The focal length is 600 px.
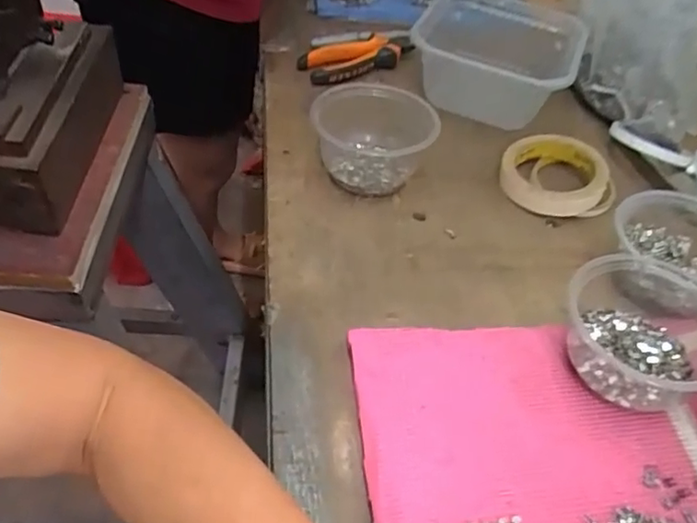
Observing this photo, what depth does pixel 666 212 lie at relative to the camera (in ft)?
1.68

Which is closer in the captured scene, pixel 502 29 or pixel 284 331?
pixel 284 331

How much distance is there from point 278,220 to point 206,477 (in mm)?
272

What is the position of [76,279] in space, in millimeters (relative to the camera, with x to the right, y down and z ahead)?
(-235, 16, 521)

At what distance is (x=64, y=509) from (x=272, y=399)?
839 millimetres

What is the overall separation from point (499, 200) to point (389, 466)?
29.5cm

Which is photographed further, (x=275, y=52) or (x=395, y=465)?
(x=275, y=52)

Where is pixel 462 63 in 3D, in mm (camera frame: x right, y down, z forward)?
(113, -195, 595)

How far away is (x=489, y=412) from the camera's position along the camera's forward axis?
0.41 meters

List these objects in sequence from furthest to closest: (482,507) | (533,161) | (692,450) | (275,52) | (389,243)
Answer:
(275,52) → (533,161) → (389,243) → (692,450) → (482,507)

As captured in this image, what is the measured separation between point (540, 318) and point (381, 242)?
0.15 metres

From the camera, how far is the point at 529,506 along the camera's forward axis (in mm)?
372

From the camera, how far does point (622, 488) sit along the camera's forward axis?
0.39 m

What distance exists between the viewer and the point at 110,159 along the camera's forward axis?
613mm

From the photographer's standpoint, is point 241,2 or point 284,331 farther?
point 241,2

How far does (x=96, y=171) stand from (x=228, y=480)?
0.40m

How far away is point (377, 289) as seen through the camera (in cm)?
49.6

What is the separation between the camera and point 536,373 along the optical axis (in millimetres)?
438

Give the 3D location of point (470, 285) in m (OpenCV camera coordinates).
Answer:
(0.100, 0.020, 0.498)

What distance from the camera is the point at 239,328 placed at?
3.482 feet

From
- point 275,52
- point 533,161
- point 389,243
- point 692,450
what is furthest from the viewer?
point 275,52

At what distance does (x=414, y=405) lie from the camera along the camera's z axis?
40.9 cm

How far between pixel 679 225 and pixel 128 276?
1038mm
